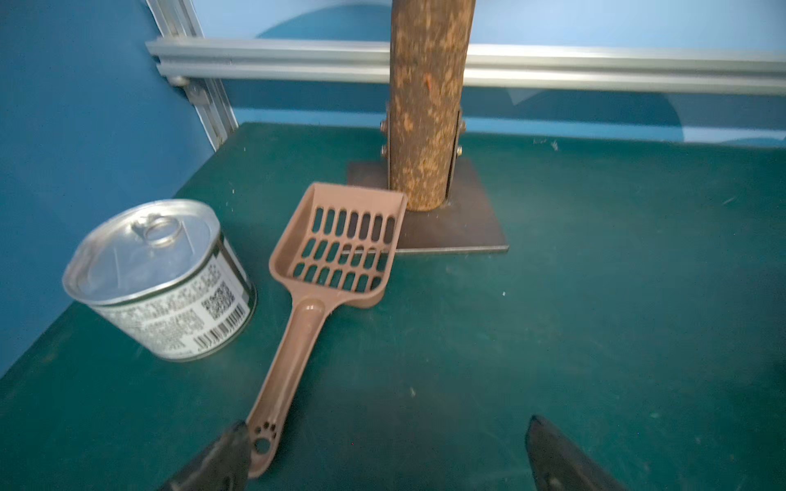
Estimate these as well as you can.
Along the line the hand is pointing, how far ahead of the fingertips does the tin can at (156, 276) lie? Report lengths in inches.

2.4 in

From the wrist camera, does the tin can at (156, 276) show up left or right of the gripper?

Left

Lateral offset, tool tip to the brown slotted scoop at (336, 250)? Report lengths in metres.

Left 0.042 m

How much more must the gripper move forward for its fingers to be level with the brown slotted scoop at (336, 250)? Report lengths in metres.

0.142 m

